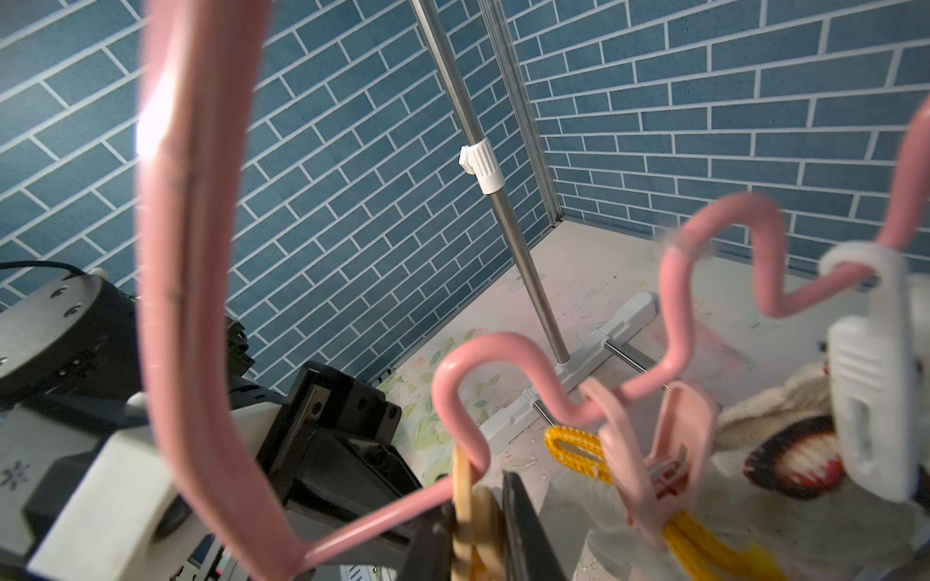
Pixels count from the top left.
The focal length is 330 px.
**Question:** How much approach distance remains between the fingertips and the white clip near <476, 158>?
A) 0.321 m
B) 0.170 m
**Answer:** A

**Question:** What left-right and up-down translation of the end effector aligns it with the white clip near <476, 158>, leaving depth alone?
A) 0.004 m to the right, 0.058 m down
B) 0.004 m to the right, 0.058 m up
**Answer:** B

